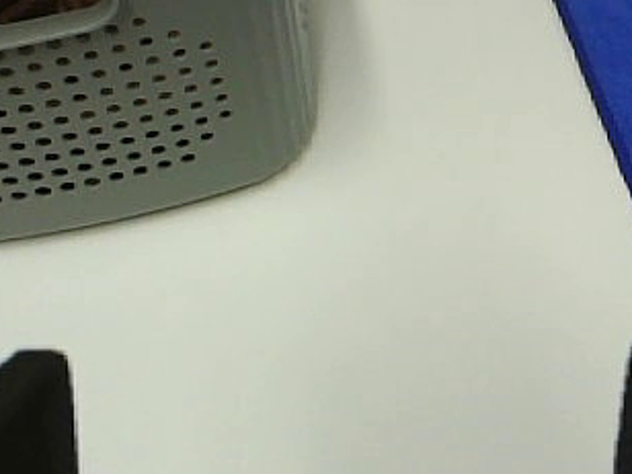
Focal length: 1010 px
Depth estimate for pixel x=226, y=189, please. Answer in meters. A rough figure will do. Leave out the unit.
0.45
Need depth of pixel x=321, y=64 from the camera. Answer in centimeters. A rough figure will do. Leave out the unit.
50
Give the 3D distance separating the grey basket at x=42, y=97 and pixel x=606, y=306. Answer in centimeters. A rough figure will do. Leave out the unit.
23
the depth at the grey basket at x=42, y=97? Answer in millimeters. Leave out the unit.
379
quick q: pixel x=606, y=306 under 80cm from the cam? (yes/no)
yes
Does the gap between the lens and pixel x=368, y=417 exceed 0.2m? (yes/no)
yes
